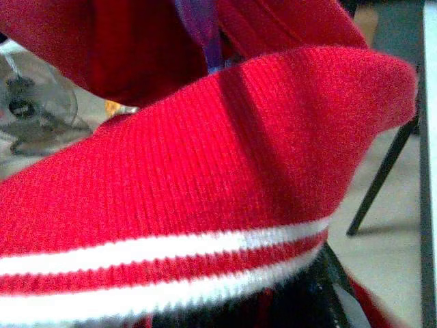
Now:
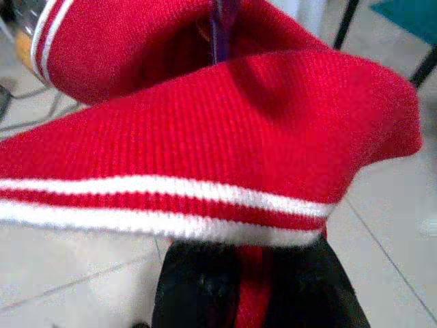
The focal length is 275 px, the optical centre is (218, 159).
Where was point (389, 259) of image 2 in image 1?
out of view
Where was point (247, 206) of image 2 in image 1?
moved
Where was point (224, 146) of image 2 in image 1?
moved
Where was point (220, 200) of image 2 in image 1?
moved
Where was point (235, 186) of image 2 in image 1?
moved
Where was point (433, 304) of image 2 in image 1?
out of view
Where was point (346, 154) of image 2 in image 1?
on the gripper
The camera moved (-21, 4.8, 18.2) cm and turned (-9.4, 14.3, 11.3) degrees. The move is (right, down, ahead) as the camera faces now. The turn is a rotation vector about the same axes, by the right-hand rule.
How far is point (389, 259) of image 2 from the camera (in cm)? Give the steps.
Same point in image 1: out of view, so can't triangulate
Depth ~ 69.9 cm
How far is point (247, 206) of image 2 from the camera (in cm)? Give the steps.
Same point in image 1: it moved, so can't triangulate
Depth ~ 5.1 cm
